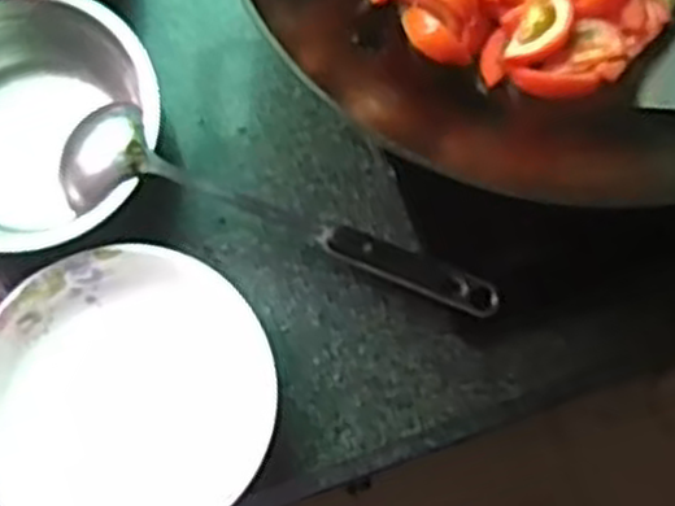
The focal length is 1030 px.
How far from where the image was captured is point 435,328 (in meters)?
0.73

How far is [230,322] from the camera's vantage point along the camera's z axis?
27.44 inches

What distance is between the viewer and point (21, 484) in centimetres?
66.7

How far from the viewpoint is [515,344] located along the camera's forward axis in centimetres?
73.2

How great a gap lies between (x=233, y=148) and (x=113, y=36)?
4.71 inches

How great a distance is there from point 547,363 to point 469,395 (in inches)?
2.61

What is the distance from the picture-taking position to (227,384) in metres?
0.69

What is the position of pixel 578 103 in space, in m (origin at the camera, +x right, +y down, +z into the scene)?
(0.161, -0.100, 0.700)

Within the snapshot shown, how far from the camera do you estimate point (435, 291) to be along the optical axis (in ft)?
2.36

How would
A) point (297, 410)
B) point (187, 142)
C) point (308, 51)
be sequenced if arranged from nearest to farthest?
point (308, 51)
point (297, 410)
point (187, 142)

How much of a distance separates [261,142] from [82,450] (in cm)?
26.1

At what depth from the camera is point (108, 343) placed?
2.338 feet

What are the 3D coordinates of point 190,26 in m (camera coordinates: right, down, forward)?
(-0.116, -0.177, 0.813)

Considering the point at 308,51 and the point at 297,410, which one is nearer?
the point at 308,51

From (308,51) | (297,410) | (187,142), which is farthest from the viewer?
(187,142)

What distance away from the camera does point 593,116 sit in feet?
2.26

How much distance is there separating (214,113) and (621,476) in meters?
1.01

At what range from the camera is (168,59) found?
804 mm

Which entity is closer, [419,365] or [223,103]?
[419,365]

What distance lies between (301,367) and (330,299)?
5.4 centimetres

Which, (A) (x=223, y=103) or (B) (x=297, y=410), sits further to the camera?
(A) (x=223, y=103)

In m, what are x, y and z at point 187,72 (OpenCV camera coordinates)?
(-0.117, -0.140, 0.804)
